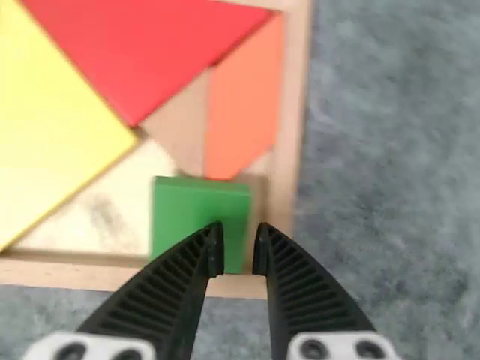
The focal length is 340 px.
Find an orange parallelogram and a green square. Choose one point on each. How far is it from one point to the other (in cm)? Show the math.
Orange parallelogram: at (244, 121), depth ≈ 13.7 cm
Green square: at (196, 217), depth ≈ 13.2 cm
Offset across the image ≈ 4.3 cm
Depth offset = 13.7 - 13.2 = 0.5 cm
Total distance = √(offset across the image² + depth offset²) = √(4.3² + 0.5²) = 4.3 cm
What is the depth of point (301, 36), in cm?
13.5
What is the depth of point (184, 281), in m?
0.10
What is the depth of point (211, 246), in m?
0.11
